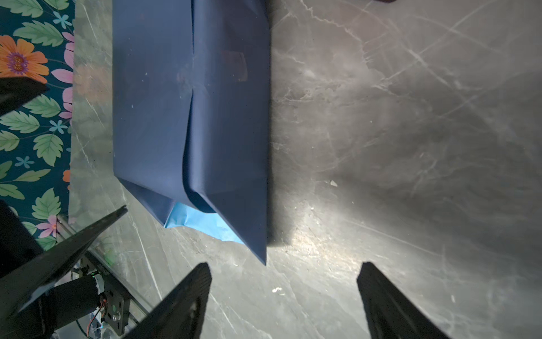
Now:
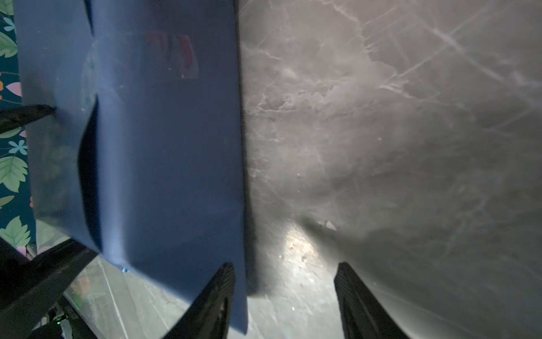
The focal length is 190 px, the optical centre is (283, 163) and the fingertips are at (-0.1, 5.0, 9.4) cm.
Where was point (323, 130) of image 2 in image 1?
[332, 115]
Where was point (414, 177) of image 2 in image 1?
[392, 148]
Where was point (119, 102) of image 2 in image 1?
[207, 95]
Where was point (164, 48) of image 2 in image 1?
[231, 61]
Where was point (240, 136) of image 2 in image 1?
[268, 119]
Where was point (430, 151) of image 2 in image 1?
[403, 130]
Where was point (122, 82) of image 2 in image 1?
[209, 82]
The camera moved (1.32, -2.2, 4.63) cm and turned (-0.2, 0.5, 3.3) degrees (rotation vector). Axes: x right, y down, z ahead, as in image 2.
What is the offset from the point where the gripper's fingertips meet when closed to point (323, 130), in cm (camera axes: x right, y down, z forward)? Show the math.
Same point in image 1: (332, 115)
Lens distortion: small, but non-square pixels can throw off triangulation
Depth ≈ 11.1 cm
Right of the camera = (x − centre x) × depth / focal length = (323 − 283) × 11.1 / 190 = 2.3 cm
Down from the camera = (y − centre y) × depth / focal length = (130 − 163) × 11.1 / 190 = -1.9 cm
From the fingertips = (right, down, depth) − fingertips = (2.3, -1.9, 11.1) − (-0.1, 5.0, 9.4) = (2.4, -6.9, 1.7) cm
Between the fingers? no
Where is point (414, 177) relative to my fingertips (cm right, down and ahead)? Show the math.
Same point in image 1: (392, 148)
Lens distortion: small
With the camera's turn undone = (392, 148) rotated by (0.2, -0.5, -3.3) degrees = (389, 141)
Disparity in y = 141 − 177 = -36 px
Pixels from centre = 141 − 163 = -22 px
Depth = (focal length × move down − pixels from centre × move ahead) / disparity = (190 × (-2.2) − (-22) × 4.63) / (-36) = (-418 − (-101.86)) / (-36) = -316.14 / (-36) = 8.8 cm
Right of the camera = (x − centre x) × depth / focal length = (414 − 283) × 8.8 / 190 = 6.1 cm
Down from the camera = (y − centre y) × depth / focal length = (177 − 163) × 8.8 / 190 = 0.6 cm
From the fingertips = (right, down, depth) − fingertips = (6.1, 0.6, 8.8) − (-0.1, 5.0, 9.4) = (6.2, -4.4, -0.6) cm
Between the fingers? no
